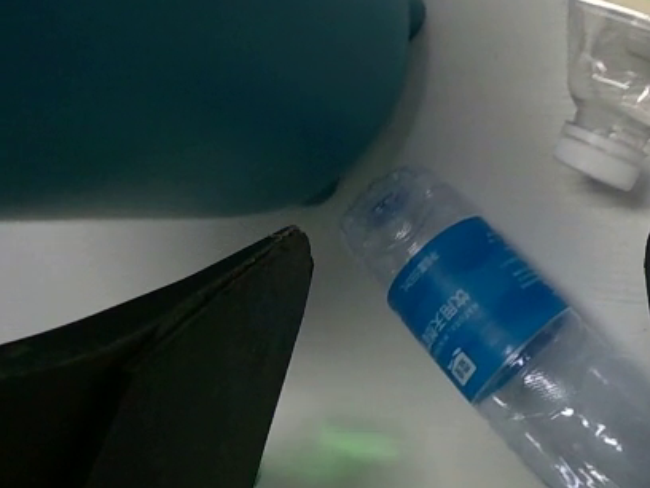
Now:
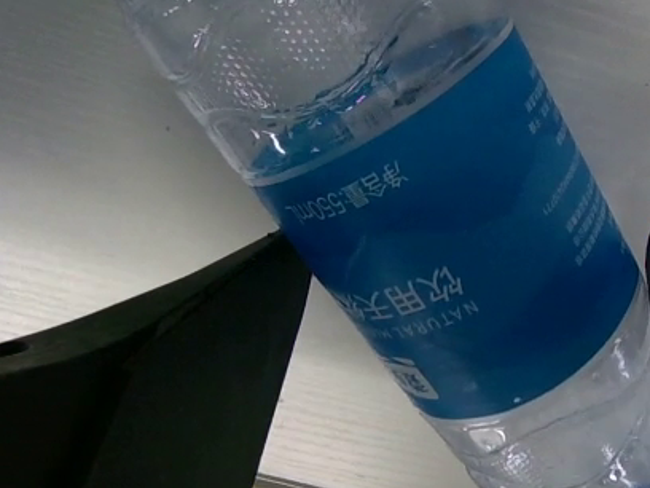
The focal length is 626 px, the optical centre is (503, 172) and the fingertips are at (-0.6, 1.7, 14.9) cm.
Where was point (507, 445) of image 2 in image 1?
[512, 397]
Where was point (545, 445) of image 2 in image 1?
[530, 390]
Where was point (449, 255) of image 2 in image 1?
[463, 289]
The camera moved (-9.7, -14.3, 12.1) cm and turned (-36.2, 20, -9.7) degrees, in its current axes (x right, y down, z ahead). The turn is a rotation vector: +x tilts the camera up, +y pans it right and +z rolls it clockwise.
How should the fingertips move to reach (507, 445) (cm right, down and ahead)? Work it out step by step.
Match in image 1: (512, 397)
Lens distortion: small
Without the rotation = (512, 397) rotated by (36.2, -20, 9.7) degrees = (275, -36)
Parallax in y = -36 - 445 = -481 px
Pixels from centre = -36 - 172 = -208 px
Depth = (focal length * move down - pixels from centre * move ahead) / parallax = (626 * (-14.3) - (-208) * 12.1) / (-481) = (-8951.8 - (-2516.8)) / (-481) = -6435 / (-481) = 13.4 cm
Right of the camera = (x - centre x) * depth / focal length = (507 - 503) * 13.4 / 626 = 0.1 cm
Down from the camera = (y - centre y) * depth / focal length = (445 - 172) * 13.4 / 626 = 5.8 cm
From the fingertips = (right, down, depth) - fingertips = (0.1, 5.8, 13.4) - (-0.6, 1.7, 14.9) = (0.7, 4.1, -1.5) cm
Between the fingers? maybe
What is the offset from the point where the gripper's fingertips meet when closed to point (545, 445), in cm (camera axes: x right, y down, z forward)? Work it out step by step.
Match in image 1: (530, 390)
Lens distortion: small
Without the rotation = (530, 390) rotated by (36.2, -20, 9.7) degrees = (296, -40)
Parallax in y = -40 - 445 = -485 px
Pixels from centre = -40 - 172 = -212 px
Depth = (focal length * move down - pixels from centre * move ahead) / parallax = (626 * (-14.3) - (-212) * 12.1) / (-485) = (-8951.8 - (-2565.2)) / (-485) = -6386.6 / (-485) = 13.2 cm
Right of the camera = (x - centre x) * depth / focal length = (545 - 503) * 13.2 / 626 = 0.9 cm
Down from the camera = (y - centre y) * depth / focal length = (445 - 172) * 13.2 / 626 = 5.8 cm
From the fingertips = (right, down, depth) - fingertips = (0.9, 5.8, 13.2) - (-0.6, 1.7, 14.9) = (1.5, 4.1, -1.7) cm
Between the fingers? maybe
